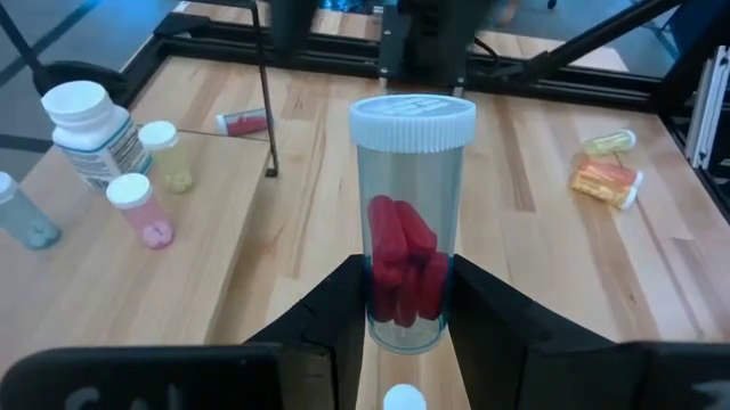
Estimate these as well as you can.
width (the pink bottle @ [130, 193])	2.4 cm.
